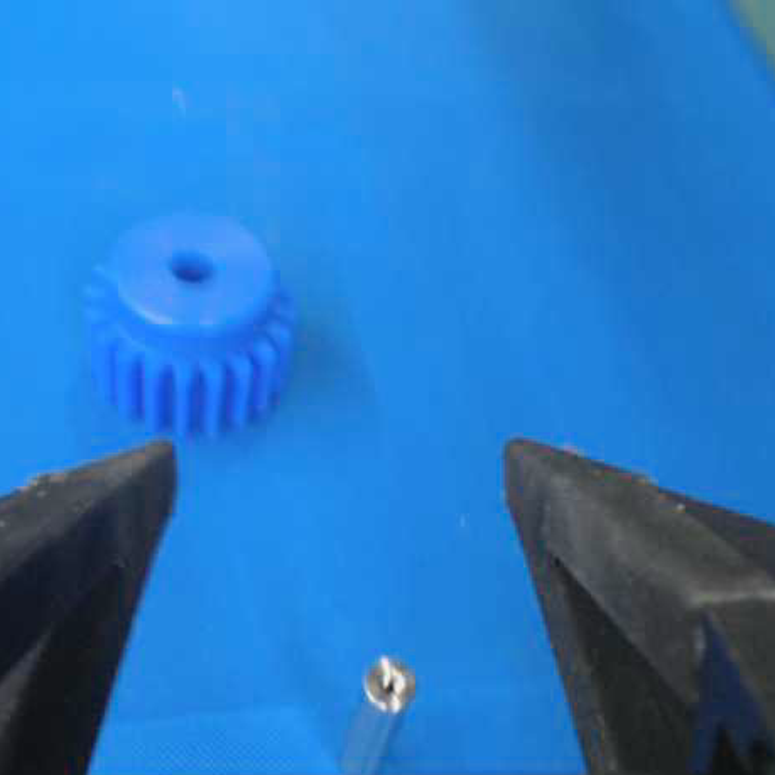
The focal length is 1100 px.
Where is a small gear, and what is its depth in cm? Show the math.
Position in the image: (186, 308)
Edge pixels: (189, 215), (189, 434)
Size in pixels = 434 - 215 = 219 px
True size ~ 6.7 cm
Distance from the camera = focal length * true size / size in pixels = 1100 * 6.7 / 219 = 33.7 cm
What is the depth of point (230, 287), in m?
0.319
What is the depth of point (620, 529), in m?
0.116
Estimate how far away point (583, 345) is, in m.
0.385
